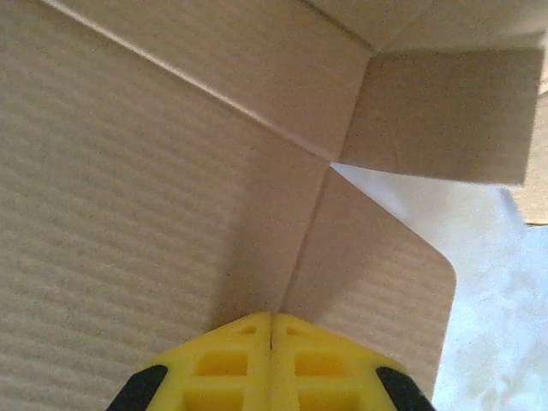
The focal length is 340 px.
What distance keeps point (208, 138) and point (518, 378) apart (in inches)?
5.97

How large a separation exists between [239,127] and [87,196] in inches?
1.71

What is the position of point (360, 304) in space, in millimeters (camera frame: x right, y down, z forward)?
(27, 29, 100)

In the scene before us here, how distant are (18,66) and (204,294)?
0.07 meters

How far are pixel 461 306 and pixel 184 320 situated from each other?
10.4 centimetres

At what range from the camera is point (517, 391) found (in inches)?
5.22

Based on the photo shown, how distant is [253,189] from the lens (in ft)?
0.32

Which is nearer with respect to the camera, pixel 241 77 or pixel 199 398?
pixel 199 398

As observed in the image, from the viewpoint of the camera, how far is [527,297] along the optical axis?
142mm

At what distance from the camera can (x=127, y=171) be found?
0.279 feet

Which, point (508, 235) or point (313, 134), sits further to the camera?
point (508, 235)

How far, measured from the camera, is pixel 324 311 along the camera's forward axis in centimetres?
9.7

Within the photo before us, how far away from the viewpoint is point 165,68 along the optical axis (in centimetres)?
8.9

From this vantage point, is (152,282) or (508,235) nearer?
(152,282)

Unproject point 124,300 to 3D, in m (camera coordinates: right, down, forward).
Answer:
(-0.036, 0.023, 0.083)

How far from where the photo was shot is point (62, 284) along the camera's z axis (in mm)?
79

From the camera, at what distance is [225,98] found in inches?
3.71

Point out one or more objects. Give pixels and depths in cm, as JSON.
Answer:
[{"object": "box", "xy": [154, 197], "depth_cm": 8.7}]
